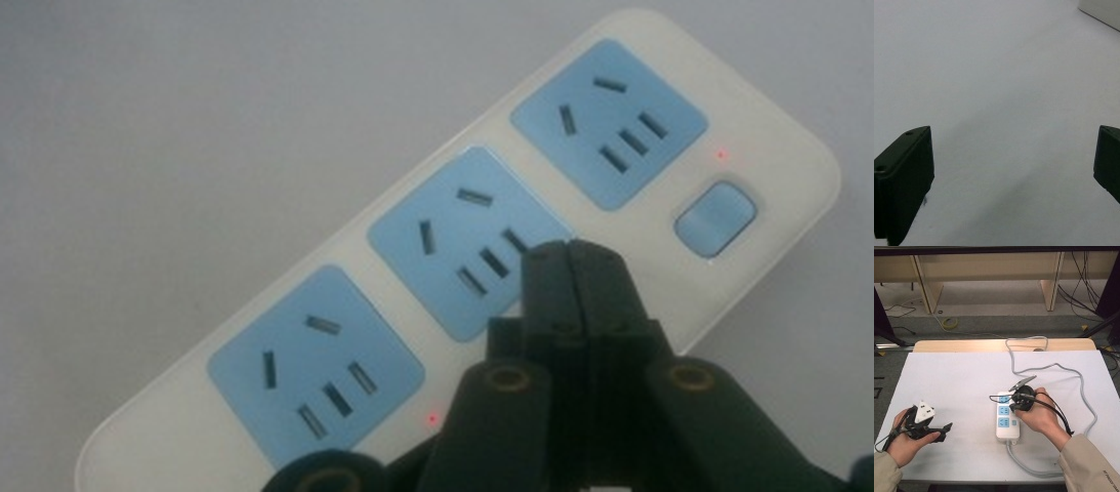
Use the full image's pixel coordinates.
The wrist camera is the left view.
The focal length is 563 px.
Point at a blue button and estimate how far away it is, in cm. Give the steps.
Position in the image: (715, 217)
Edge pixels: (697, 199), (732, 237)
Apparent span = sqrt((732 - 697)^2 + (237 - 199)^2) = 52 px
True span: about 1.1 cm
Distance = focal length * true span / apparent span = 563 * 1.1 / 52 = 11.9 cm
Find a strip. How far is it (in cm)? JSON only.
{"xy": [359, 315], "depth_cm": 11.6}
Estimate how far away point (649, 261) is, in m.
0.119
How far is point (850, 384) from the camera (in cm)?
13.8
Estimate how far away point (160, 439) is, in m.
0.110
